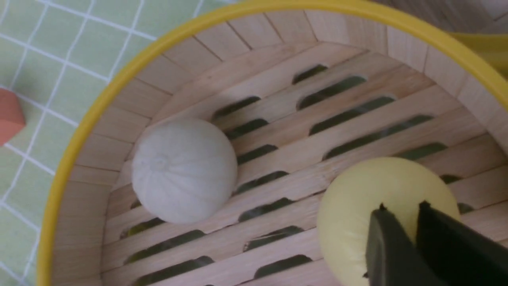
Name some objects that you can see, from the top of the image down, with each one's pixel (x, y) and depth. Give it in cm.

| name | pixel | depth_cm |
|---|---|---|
| bamboo steamer basket | [303, 92] | 18.1 |
| red block | [12, 121] | 28.5 |

